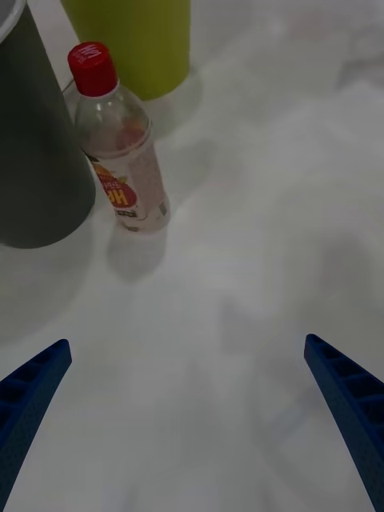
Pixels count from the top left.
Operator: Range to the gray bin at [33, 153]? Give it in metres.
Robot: 0.28
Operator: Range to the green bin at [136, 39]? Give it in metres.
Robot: 0.40
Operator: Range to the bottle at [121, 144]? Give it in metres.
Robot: 0.26
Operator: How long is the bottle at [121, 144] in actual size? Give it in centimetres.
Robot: 20
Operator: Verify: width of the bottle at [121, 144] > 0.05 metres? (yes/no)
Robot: Yes.
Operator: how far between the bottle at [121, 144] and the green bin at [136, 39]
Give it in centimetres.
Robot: 23
